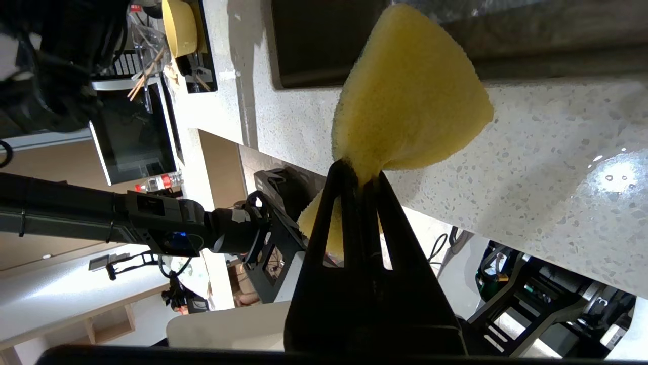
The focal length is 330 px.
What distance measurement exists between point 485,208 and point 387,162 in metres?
0.127

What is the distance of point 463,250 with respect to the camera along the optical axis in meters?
1.025

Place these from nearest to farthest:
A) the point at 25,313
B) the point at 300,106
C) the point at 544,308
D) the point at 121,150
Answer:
the point at 300,106 < the point at 544,308 < the point at 121,150 < the point at 25,313

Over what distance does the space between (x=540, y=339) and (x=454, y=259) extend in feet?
1.014

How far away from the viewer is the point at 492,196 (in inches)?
8.16

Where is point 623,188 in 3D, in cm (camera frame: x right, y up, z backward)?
(13.9, -0.4, -15.0)

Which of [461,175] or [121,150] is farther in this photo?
[121,150]

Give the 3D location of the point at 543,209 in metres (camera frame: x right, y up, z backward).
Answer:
(0.124, -0.016, -0.183)

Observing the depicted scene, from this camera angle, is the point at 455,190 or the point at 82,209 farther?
the point at 82,209

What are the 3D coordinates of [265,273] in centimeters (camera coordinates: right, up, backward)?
(-11.3, -17.1, -60.7)

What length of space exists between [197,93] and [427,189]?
0.778m

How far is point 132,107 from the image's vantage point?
124.3 cm

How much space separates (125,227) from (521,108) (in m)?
0.518

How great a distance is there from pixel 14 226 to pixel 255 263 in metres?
0.359

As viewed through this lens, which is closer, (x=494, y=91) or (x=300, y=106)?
(x=494, y=91)

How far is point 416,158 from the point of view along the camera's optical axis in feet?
0.417

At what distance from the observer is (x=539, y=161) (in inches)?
7.04

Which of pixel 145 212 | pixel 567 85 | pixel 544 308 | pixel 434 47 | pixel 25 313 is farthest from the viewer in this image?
pixel 25 313

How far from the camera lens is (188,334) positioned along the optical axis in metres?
0.299

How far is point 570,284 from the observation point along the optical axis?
815 millimetres

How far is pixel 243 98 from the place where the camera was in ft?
1.850

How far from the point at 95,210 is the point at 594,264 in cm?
54.0

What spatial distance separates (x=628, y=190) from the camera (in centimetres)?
14.9
